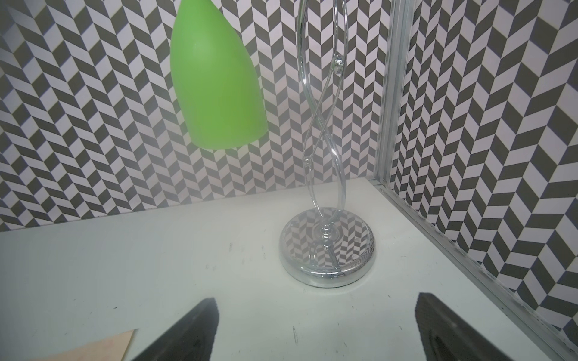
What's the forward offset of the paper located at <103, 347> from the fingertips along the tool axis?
Roughly 0.052 m.
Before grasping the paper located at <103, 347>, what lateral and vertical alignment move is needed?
Left: 0.200 m and down: 0.145 m.
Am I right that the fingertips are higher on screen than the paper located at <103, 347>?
Yes.
